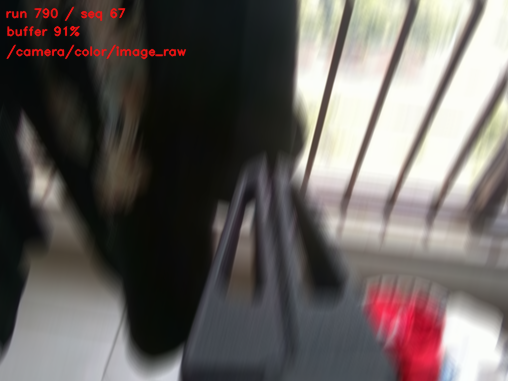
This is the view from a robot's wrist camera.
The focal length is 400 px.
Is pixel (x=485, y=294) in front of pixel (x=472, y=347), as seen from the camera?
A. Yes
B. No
B
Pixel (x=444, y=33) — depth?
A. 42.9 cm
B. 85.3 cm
B
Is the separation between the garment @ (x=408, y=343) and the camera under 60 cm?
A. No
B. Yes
A
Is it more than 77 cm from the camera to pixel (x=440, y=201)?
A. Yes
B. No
A
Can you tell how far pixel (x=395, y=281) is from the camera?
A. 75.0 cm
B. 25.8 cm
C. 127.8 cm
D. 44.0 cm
C
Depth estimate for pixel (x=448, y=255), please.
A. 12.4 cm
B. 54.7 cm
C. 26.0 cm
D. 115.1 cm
D
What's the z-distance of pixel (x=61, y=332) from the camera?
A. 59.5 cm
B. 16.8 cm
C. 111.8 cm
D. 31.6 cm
C
